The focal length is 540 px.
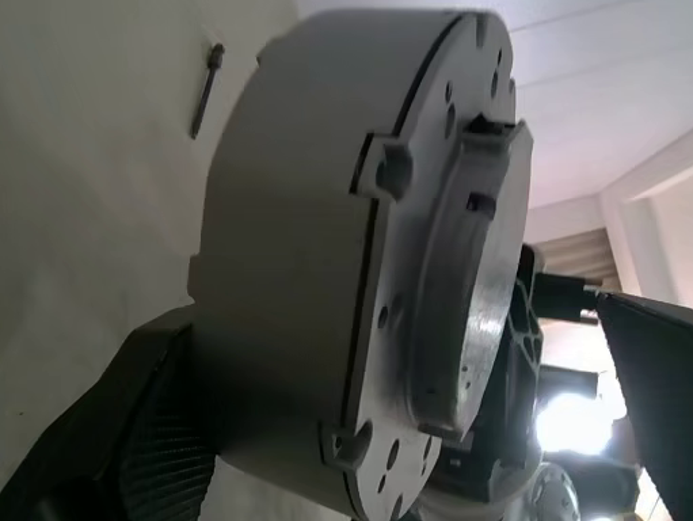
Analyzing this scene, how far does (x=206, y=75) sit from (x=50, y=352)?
19.9 cm

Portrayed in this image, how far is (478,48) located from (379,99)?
2.3 cm

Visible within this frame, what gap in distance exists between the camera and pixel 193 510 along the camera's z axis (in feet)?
0.257

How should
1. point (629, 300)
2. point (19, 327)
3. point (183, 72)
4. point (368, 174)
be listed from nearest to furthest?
point (368, 174) → point (629, 300) → point (19, 327) → point (183, 72)

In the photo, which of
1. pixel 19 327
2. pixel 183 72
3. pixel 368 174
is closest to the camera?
pixel 368 174

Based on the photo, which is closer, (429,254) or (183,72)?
(429,254)

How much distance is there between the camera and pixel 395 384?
0.241ft

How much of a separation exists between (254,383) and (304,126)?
3.4cm

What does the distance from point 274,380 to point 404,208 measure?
2.7 cm

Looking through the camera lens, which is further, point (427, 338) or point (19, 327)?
point (19, 327)

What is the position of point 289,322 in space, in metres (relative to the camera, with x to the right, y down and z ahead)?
(-0.007, 0.008, 0.066)

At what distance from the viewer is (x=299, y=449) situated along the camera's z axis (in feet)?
0.233

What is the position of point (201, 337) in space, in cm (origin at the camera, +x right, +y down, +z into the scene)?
(-2.0, 1.0, 7.3)

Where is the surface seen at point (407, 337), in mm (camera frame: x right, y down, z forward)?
(8, 11, 73)

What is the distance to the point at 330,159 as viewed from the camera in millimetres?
65

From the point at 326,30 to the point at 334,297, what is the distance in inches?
1.61

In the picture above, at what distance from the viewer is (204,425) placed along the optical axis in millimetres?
79

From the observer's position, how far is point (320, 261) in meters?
0.064

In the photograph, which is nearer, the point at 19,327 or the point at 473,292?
the point at 473,292

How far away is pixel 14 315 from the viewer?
0.134m

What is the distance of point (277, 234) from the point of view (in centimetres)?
6.6

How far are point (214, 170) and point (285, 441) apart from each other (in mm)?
37

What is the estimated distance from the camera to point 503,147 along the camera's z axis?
0.077m
